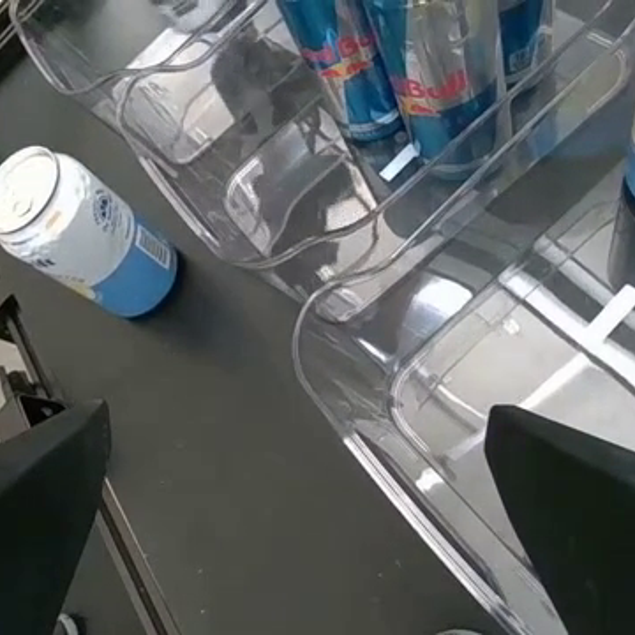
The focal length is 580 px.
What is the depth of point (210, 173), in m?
0.427
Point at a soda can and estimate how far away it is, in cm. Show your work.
Location: (64, 226)
Edges: (46, 273), (114, 194)
Span in the image = √((114 - 46)² + (273 - 194)²) = 104 px
True span ≈ 6.0 cm
Distance from the camera = focal length · true span / span in the image = 580 · 6.0 / 104 = 33.5 cm
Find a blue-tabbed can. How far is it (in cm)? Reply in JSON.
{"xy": [438, 34], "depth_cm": 24.0}
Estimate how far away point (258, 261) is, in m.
0.381
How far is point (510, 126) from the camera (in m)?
0.308
